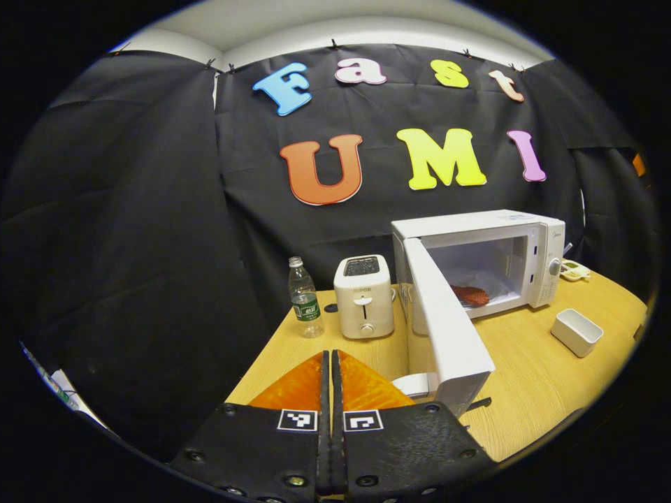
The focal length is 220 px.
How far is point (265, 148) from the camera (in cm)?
71.8
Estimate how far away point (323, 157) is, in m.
0.74
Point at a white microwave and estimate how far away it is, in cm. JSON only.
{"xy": [479, 259], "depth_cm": 56.7}
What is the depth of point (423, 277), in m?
0.21
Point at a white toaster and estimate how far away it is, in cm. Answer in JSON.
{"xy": [363, 294], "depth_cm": 42.5}
